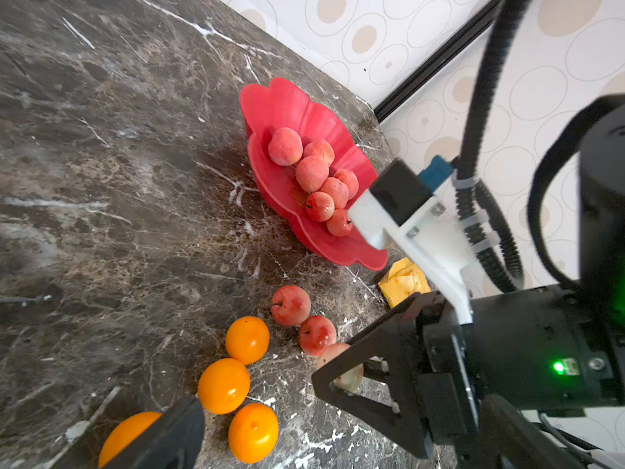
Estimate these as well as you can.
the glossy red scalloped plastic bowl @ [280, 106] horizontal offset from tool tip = 7.5 centimetres to the left
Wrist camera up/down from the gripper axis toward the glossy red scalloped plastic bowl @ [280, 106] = Up
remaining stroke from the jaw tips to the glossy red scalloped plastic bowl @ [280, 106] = 33.9 centimetres
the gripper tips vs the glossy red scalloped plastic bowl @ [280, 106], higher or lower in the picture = Lower
